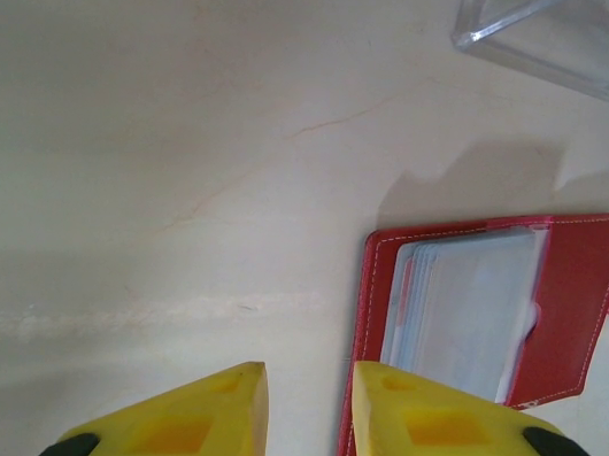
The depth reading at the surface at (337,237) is 6.0 inches.
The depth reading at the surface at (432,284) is 6.4 inches.
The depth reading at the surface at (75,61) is 4.0 inches.
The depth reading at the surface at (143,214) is 4.7 inches.
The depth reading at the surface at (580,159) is 8.0 inches.
